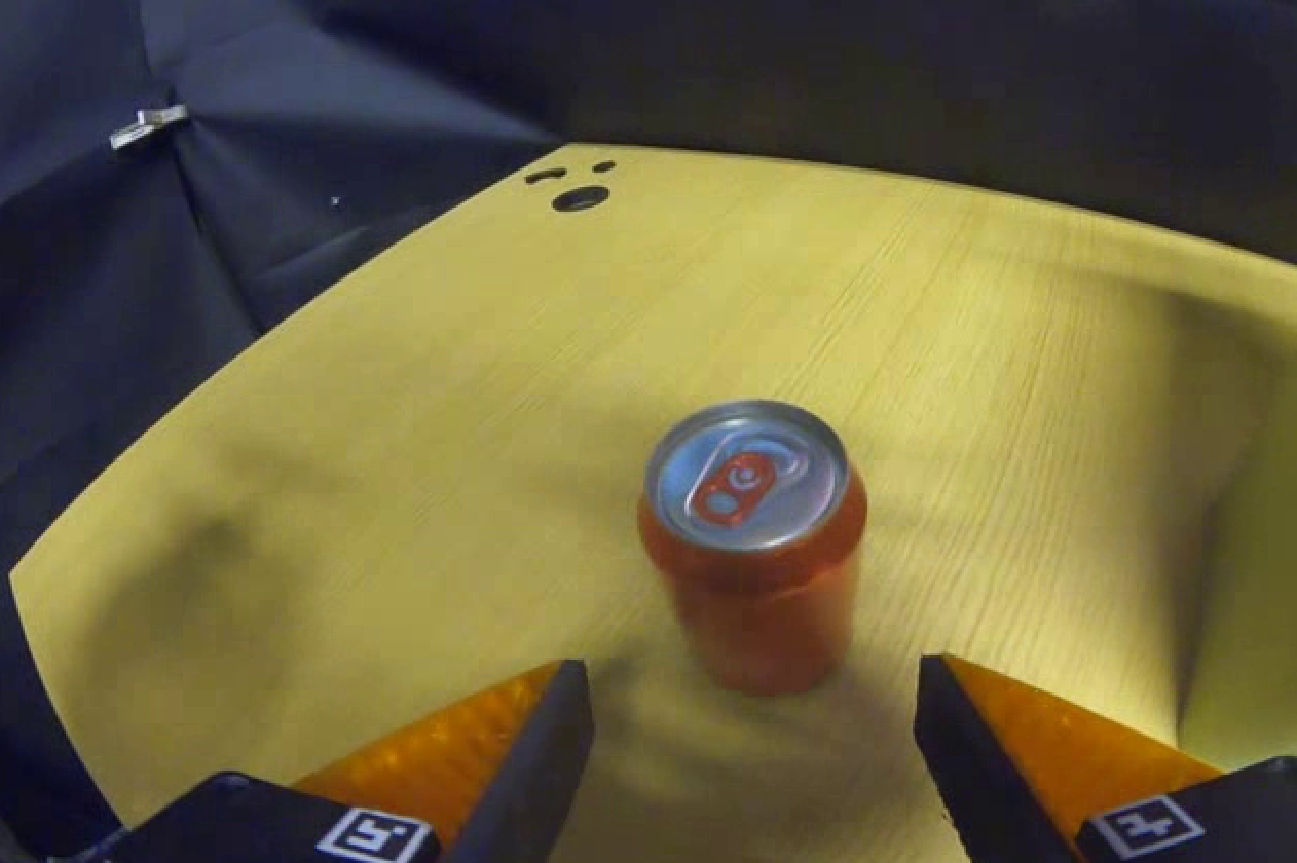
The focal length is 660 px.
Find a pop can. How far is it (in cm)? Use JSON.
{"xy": [755, 504], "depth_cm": 16.2}
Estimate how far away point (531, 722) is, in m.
0.115
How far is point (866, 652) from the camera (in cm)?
23.9
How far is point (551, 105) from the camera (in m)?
0.659
